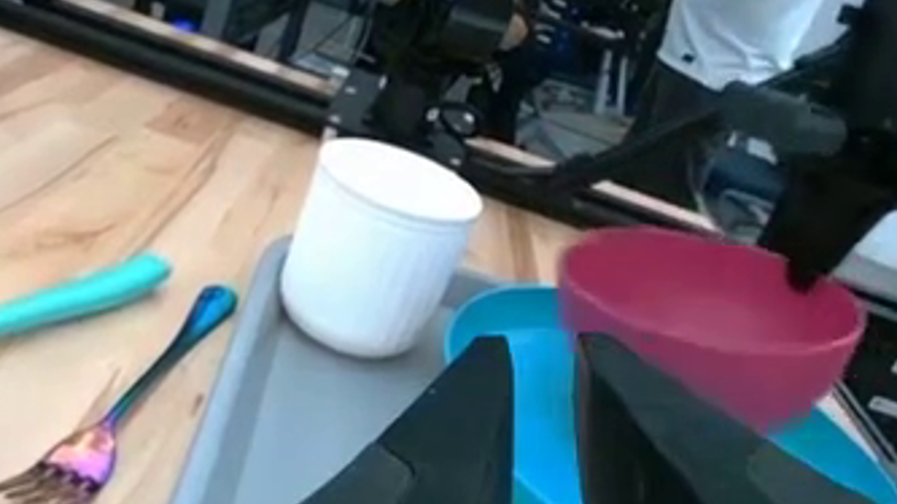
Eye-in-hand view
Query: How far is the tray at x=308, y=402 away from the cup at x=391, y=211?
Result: Roughly 0.097 meters.
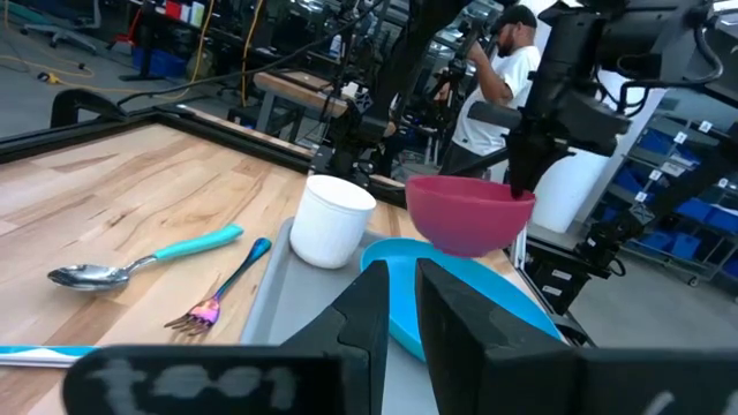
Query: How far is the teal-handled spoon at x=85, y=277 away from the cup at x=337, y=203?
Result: Roughly 0.231 meters.
